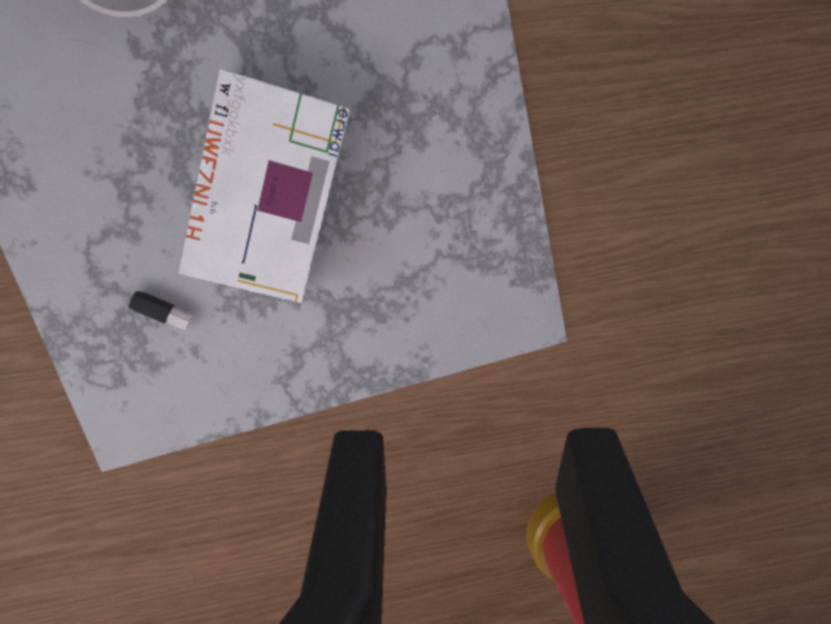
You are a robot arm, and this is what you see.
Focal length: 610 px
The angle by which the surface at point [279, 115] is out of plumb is 90°.
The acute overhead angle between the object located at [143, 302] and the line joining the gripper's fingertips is 28°.
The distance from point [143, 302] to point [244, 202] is 113 millimeters.
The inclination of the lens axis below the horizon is 73°.
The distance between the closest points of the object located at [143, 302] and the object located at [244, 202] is 35 millimeters.
